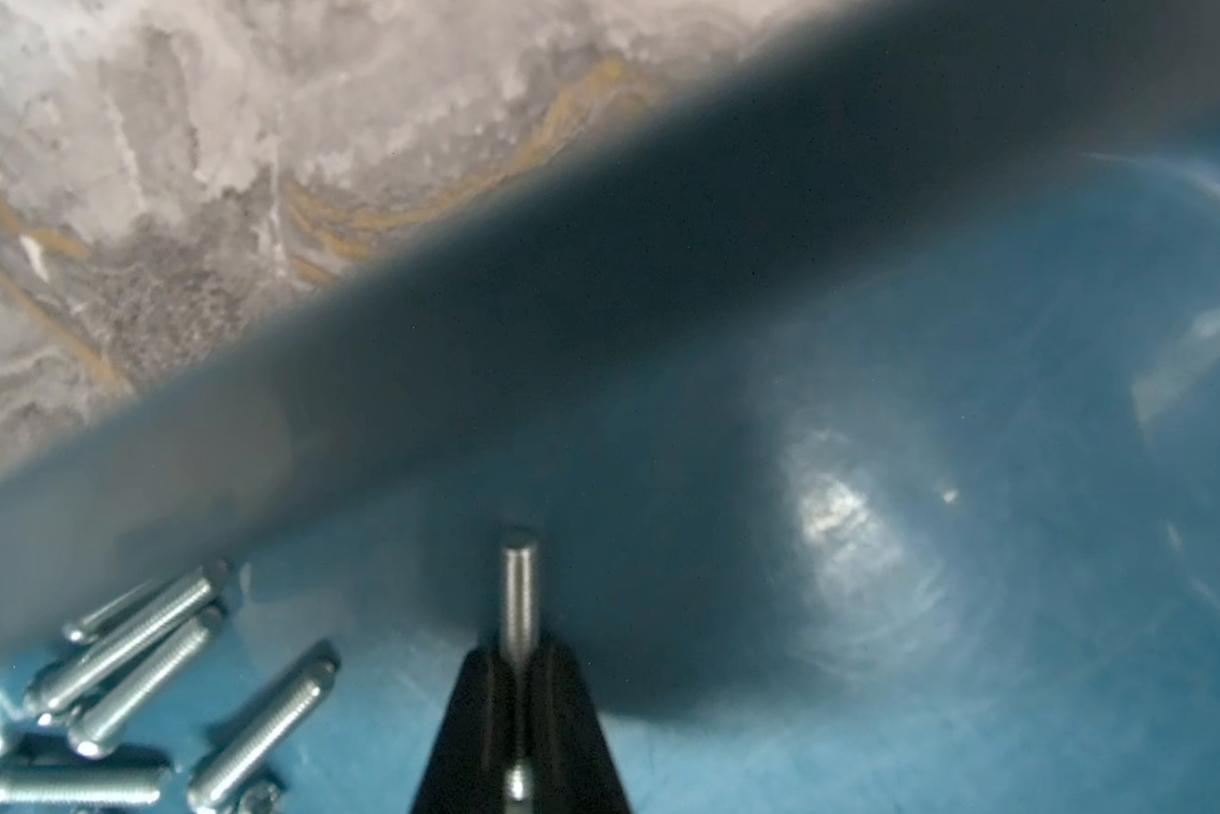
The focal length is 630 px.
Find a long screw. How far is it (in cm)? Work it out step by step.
Location: (97, 729)
Opposite edges: (75, 749), (223, 621)
Apparent size = sqrt((223 - 75)^2 + (749 - 621)^2) = 196 px
Real size: about 3.3 cm
Depth = focal length * real size / apparent size = 630 * 3.3 / 196 = 10.6 cm
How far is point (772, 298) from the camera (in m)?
0.081
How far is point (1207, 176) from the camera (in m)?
0.069
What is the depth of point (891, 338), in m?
0.078
